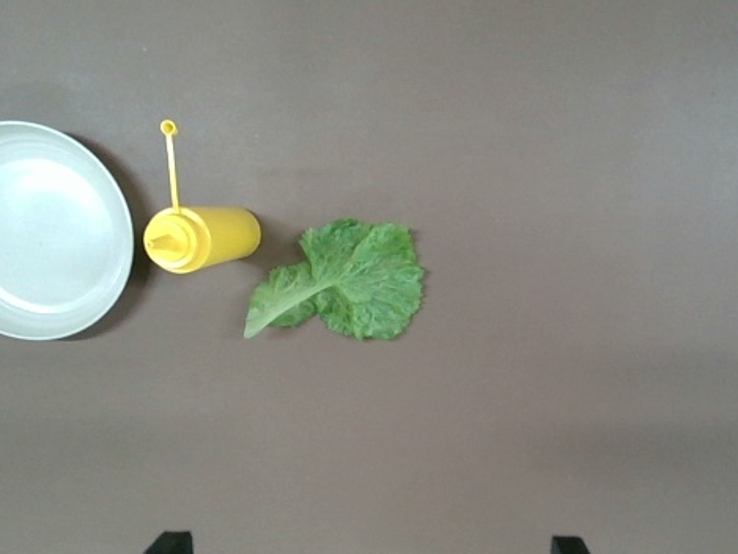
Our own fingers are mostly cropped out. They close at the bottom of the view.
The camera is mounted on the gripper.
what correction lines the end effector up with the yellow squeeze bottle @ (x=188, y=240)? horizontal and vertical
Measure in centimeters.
You'd go 14.7 centimeters to the left and 9.0 centimeters up.
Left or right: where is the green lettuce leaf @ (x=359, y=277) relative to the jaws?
I'm going with left.
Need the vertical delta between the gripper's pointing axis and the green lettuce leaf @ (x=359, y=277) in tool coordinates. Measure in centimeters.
Moving 6.0 centimeters up aligns it.
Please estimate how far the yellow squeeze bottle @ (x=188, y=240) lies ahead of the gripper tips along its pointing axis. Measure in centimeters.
Approx. 27.5 centimeters.
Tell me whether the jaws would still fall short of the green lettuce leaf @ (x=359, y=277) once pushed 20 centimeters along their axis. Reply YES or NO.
YES
